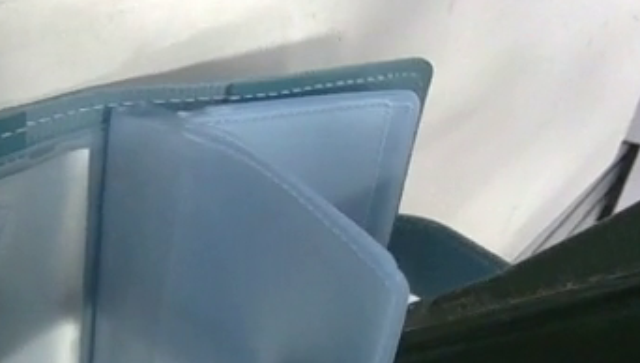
### Estimate depth: the surface at (x=335, y=27). (Unit: millimeters)
~210 mm

### Please give distance of the surface at (x=14, y=8) from the surface at (x=167, y=118). (Unit: millimeters)
~34 mm

### I want to know how far the surface at (x=622, y=330) is from the camera. (Unit: millimeters)
~158 mm

### 200 mm: is the surface at (x=101, y=66) farther than that from the camera? (yes/no)
no

### Is the surface at (x=225, y=58) more remote from the camera than the surface at (x=167, y=118)? (yes/no)
yes

### Compare the depth of the surface at (x=14, y=8) and the surface at (x=631, y=152). Which is farther?
the surface at (x=631, y=152)

### What's the as-the-crow-flies distance from the surface at (x=631, y=152) to the surface at (x=335, y=27)? (Unit: millimeters)
~557 mm

